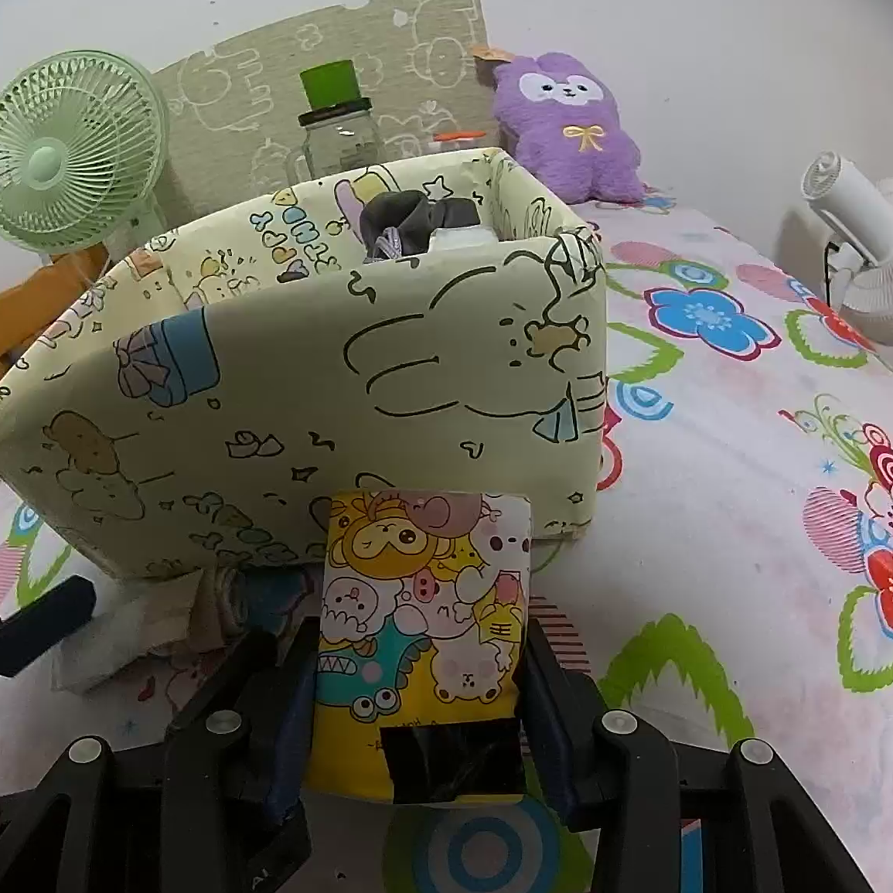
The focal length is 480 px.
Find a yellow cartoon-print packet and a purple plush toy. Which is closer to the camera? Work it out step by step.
Yellow cartoon-print packet: pixel (424, 639), depth ≈ 10.0 cm
Purple plush toy: pixel (571, 129), depth ≈ 33.5 cm
Depths: 10.0 < 33.5
Answer: yellow cartoon-print packet
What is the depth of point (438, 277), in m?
0.081
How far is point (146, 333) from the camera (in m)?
0.086
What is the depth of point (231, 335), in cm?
8.7
